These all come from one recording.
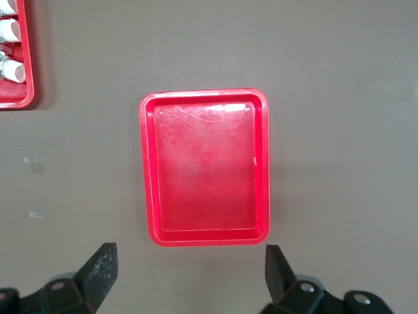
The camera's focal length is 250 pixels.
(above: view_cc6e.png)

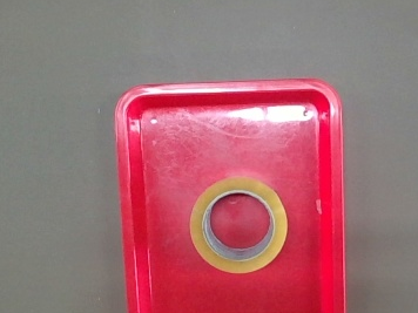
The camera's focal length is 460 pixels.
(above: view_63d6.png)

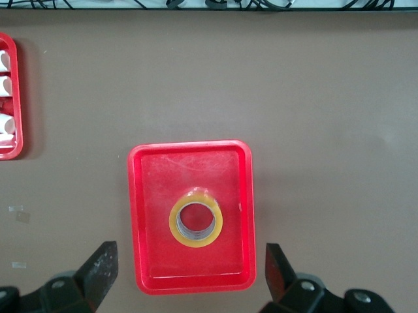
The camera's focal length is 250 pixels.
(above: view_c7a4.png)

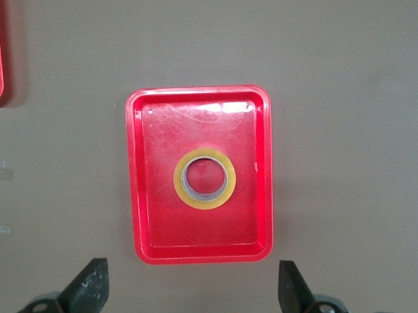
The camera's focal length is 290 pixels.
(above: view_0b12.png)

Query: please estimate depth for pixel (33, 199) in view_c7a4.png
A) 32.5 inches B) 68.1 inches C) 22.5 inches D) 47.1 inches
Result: C
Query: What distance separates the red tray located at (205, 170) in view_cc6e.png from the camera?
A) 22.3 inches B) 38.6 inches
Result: A
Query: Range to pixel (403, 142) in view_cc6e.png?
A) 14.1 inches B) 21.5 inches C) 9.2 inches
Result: B
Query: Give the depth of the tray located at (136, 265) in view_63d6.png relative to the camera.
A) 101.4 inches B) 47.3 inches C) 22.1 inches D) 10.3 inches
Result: C
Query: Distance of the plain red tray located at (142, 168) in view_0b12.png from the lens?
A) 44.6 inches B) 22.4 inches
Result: B
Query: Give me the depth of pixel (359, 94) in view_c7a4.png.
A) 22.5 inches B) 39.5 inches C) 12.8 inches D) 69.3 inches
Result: A
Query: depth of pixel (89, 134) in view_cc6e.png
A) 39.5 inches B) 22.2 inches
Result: B
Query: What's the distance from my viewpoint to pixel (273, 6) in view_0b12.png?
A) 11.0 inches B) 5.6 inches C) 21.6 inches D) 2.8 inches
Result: C
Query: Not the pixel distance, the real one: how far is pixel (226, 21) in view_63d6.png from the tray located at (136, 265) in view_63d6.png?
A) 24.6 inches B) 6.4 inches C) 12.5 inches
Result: C
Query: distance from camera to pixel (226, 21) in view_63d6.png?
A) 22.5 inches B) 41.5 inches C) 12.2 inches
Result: A
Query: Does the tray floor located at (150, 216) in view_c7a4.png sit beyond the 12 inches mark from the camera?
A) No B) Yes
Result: B
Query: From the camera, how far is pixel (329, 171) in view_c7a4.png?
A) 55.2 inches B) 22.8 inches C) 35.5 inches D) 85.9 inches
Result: B
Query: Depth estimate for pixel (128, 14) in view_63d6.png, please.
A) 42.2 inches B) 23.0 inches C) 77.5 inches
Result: B
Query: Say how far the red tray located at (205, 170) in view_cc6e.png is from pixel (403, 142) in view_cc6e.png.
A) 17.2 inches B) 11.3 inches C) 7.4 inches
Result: A
